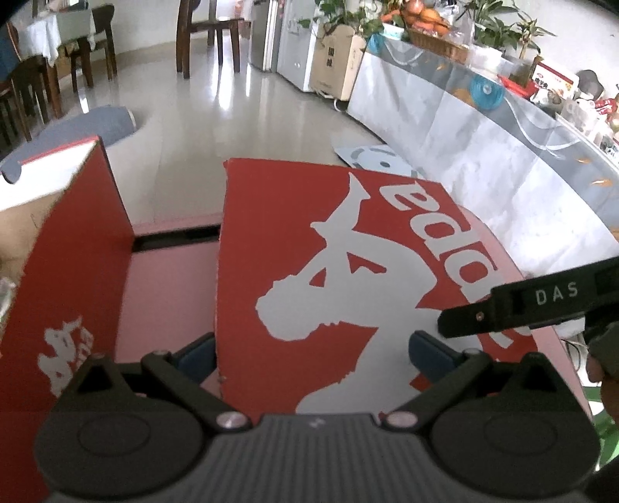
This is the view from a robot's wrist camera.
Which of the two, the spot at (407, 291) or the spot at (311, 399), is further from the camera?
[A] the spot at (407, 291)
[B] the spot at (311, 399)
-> A
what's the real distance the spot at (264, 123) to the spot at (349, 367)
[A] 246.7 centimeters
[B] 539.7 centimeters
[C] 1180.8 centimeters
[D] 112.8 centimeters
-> D
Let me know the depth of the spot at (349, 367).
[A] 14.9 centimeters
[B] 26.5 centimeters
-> A
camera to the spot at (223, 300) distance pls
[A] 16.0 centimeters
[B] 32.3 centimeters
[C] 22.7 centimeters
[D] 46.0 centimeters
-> A
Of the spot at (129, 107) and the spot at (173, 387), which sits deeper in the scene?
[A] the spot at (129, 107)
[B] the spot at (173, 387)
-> A
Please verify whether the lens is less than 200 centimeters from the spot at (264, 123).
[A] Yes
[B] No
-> A
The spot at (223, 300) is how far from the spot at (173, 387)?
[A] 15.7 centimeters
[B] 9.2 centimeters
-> B
